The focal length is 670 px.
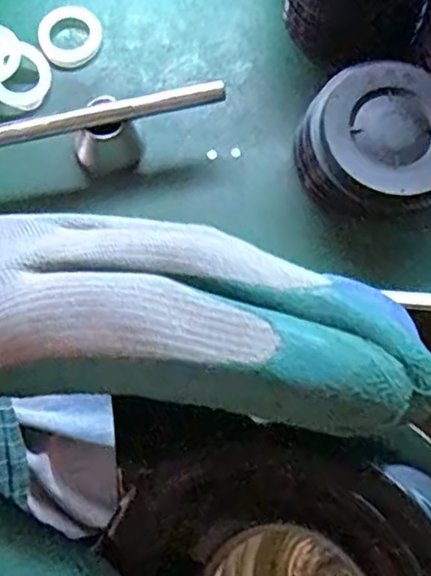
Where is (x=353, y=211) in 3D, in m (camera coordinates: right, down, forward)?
(0.121, -0.070, 0.604)

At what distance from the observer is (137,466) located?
6.25 inches

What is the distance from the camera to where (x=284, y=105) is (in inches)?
23.14

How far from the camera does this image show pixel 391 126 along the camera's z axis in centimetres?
52.5

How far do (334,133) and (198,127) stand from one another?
123 millimetres

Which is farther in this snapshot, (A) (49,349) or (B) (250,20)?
(B) (250,20)

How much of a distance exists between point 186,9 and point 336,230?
9.77 inches

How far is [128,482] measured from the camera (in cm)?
15.8

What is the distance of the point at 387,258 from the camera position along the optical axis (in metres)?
0.62

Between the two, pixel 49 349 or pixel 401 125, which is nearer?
pixel 49 349

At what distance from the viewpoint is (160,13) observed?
0.60m

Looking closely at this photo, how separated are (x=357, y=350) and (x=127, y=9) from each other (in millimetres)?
550

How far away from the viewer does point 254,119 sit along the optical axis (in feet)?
1.92

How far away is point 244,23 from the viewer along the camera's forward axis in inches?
23.94

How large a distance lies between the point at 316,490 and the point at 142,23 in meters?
0.52

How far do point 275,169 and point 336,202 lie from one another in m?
0.06

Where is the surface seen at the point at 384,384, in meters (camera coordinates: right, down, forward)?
(0.029, 0.016, 0.124)

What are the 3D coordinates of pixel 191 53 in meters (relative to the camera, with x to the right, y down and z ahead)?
(-0.021, -0.216, 0.592)

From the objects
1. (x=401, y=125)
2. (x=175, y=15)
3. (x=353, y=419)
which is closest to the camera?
(x=353, y=419)

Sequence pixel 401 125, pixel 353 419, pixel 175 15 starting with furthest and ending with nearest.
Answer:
pixel 175 15
pixel 401 125
pixel 353 419

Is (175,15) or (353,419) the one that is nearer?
(353,419)

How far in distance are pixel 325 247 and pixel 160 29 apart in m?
0.25

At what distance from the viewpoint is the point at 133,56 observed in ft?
1.91
